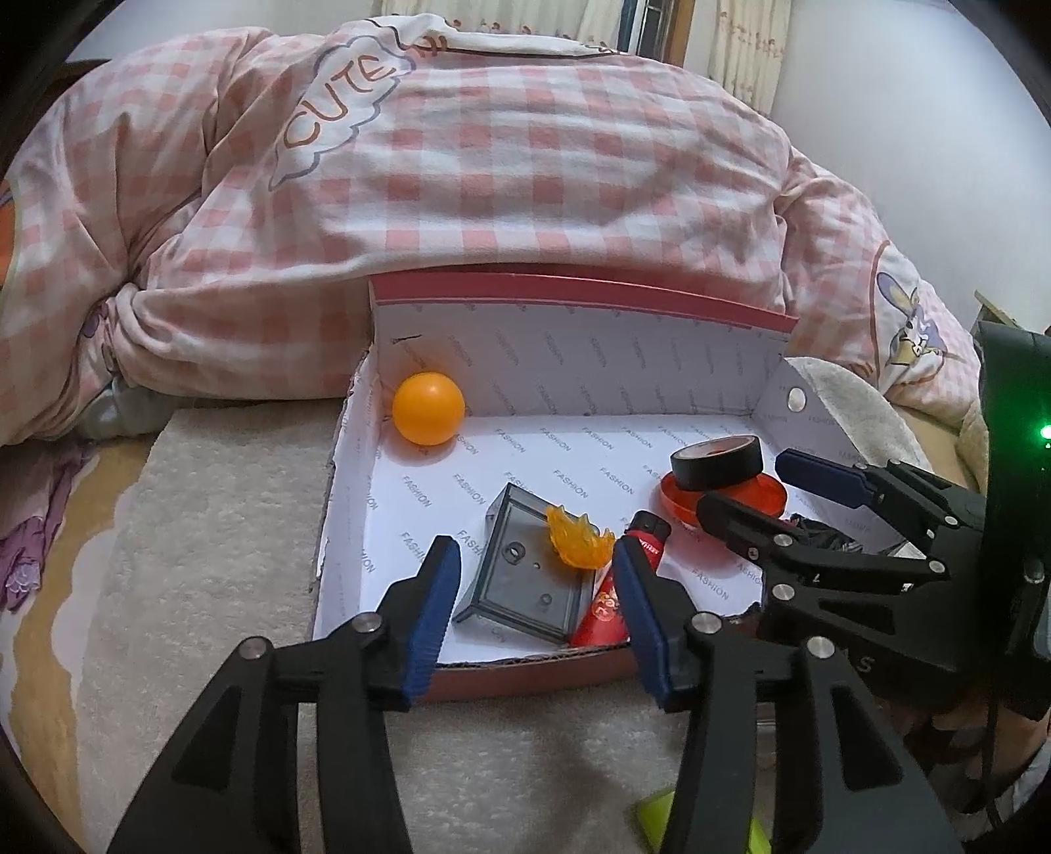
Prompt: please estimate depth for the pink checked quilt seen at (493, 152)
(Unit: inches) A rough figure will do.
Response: 7

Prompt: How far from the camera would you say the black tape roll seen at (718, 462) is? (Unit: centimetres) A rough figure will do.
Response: 17

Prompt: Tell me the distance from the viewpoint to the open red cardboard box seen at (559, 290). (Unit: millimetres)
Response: 197

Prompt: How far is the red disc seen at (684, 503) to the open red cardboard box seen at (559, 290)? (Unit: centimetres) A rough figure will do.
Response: 12

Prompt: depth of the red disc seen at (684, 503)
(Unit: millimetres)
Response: 184

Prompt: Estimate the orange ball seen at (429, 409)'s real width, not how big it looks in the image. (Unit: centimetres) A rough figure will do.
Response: 4

